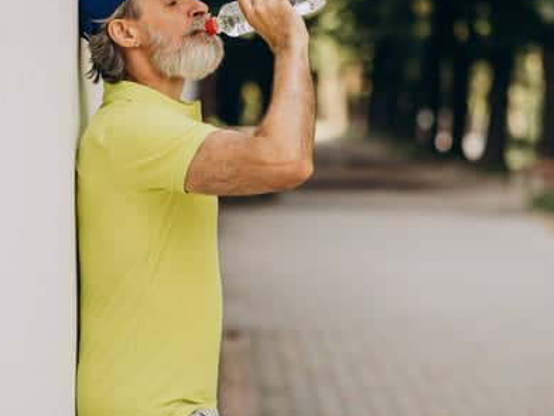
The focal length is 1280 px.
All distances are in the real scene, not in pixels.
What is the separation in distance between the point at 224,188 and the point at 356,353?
6.78m

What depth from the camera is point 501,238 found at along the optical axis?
17.2 meters

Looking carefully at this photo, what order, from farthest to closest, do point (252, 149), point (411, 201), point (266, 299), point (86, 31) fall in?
point (411, 201)
point (266, 299)
point (86, 31)
point (252, 149)

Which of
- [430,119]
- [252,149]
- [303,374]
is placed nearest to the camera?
[252,149]

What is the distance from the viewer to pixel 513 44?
27960 millimetres

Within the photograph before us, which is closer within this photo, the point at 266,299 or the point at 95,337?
the point at 95,337

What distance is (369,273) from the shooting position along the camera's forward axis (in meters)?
13.3

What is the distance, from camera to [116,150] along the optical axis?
8.69 ft

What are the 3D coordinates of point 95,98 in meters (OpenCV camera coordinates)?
(-0.51, -0.31, 3.56)

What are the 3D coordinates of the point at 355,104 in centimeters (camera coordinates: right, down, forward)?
(460, -609, 7531)

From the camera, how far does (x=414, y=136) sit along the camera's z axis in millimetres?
46127

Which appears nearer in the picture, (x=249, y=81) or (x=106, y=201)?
(x=106, y=201)

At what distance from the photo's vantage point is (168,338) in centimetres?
271

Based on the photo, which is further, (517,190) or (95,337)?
(517,190)

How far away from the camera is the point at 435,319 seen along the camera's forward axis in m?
10.7

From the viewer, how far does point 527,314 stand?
11.0m

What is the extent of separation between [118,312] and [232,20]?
757 millimetres

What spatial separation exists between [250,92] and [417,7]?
19180mm

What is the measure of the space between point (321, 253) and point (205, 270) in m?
12.2

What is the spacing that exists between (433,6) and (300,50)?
35.2 metres

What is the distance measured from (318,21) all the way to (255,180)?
3634 cm

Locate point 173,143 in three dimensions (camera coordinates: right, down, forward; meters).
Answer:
(-0.21, -0.13, 2.54)

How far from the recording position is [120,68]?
2933mm
